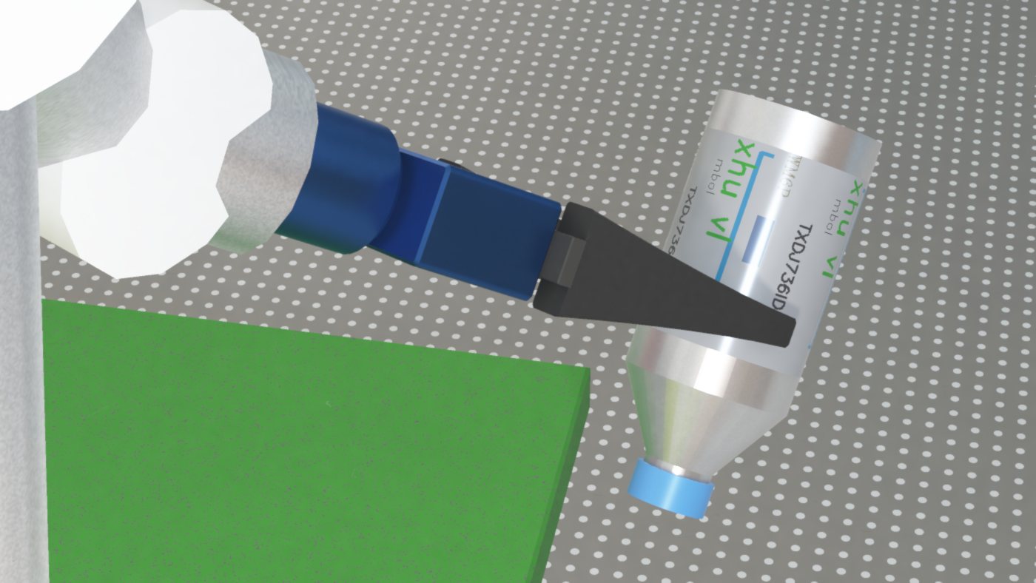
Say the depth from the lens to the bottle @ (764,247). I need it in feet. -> 2.7
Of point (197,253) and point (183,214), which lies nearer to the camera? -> point (183,214)
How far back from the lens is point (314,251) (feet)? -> 8.5
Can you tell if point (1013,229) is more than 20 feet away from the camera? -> No
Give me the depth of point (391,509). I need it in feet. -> 3.6
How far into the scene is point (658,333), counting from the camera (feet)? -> 2.8
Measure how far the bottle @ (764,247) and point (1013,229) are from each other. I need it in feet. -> 6.0
